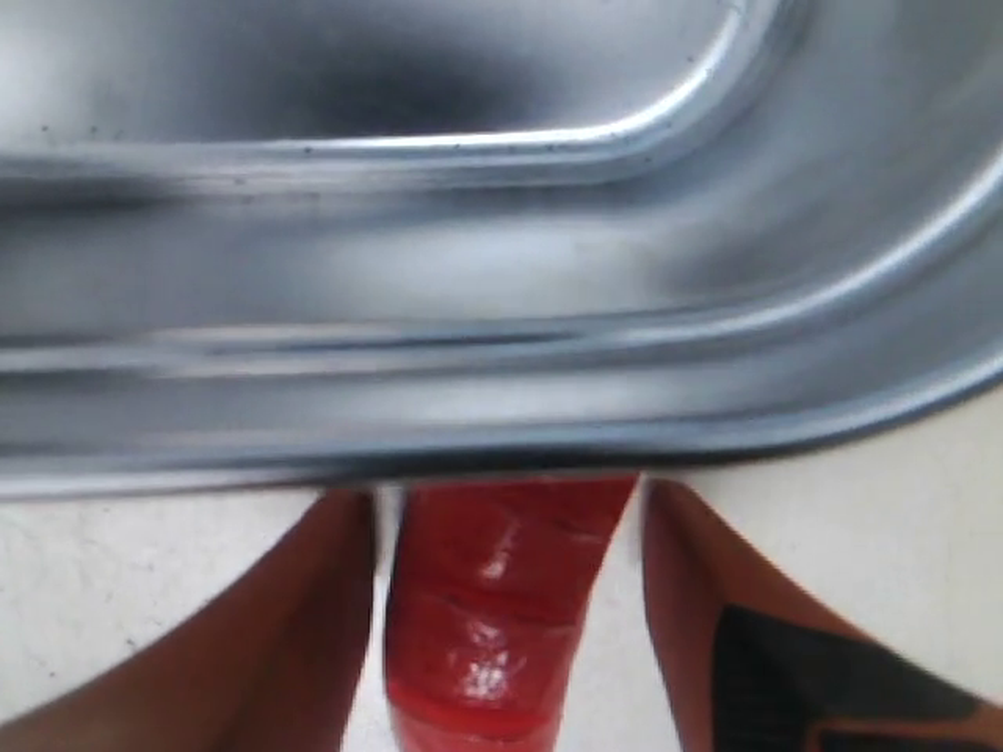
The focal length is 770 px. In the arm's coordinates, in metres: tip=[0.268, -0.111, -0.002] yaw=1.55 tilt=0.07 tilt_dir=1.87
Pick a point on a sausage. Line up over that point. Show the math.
Sausage: at (499, 560)
Where the gripper would land: (510, 546)
Error right in the picture ≈ -0.003 m
Error up in the picture ≈ 0.016 m
Picture right, in the arm's axes = (cos(yaw), sin(yaw)) = (cos(1.55), sin(1.55)) = (0.021, 1.000)
Picture up, in the arm's axes = (-sin(yaw), cos(yaw)) = (-1.000, 0.021)
Move = error right × picture right + error up × picture up = -0.003 × (0.021, 1.000) + 0.016 × (-1.000, 0.021) = (-0.016, -0.003) m
New position = tip + move = (0.268, -0.111) + (-0.016, -0.003) = (0.252, -0.114) m
Distance to move = √((-0.016)² + (-0.003)²) = 0.016 m
Lined up already (within 0.02 m)? 0.016 < 0.02, so yes
